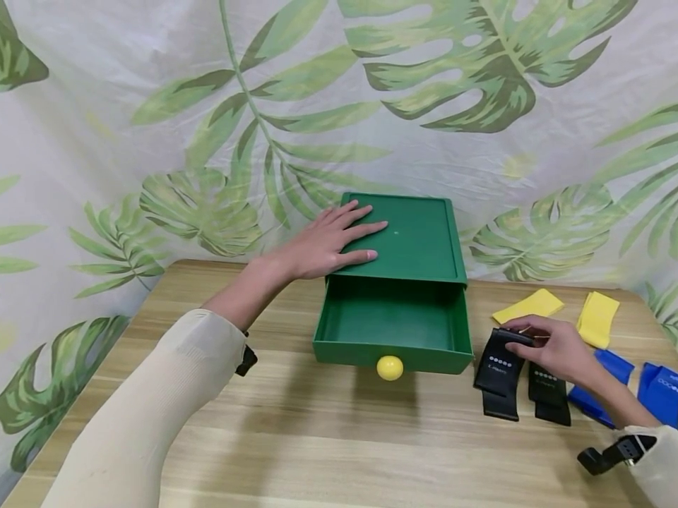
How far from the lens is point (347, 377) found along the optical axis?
574 millimetres

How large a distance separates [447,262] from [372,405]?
27.8 centimetres

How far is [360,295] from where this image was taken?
50.9 centimetres

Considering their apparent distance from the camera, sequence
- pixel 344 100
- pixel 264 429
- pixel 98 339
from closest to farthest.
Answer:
pixel 344 100 < pixel 264 429 < pixel 98 339

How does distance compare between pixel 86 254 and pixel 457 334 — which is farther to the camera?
pixel 86 254

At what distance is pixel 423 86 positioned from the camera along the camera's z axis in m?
0.432

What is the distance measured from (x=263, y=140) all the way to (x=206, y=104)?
0.281 ft

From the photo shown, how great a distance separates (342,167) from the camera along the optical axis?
1.798 feet

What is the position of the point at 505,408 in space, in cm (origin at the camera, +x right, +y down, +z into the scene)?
(26.2, 26.9, 52.0)

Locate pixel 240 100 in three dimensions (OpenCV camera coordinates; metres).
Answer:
(-0.128, -0.224, 0.459)

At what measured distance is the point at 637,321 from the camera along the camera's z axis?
2.060ft

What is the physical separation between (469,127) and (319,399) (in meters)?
0.504

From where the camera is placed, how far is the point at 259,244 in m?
0.695

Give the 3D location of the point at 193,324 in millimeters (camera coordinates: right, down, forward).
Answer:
(-146, 79, 356)

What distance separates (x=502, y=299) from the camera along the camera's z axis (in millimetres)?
660

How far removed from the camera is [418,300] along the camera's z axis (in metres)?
0.507

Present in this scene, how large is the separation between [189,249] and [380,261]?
483 millimetres

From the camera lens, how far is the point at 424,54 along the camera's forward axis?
1.316 ft

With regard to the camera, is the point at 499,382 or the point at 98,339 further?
the point at 98,339

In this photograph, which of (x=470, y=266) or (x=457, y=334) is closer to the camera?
(x=457, y=334)

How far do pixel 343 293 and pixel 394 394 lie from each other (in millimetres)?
206

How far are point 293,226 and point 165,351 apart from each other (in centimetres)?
36.1

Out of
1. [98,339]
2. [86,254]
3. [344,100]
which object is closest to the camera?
[344,100]
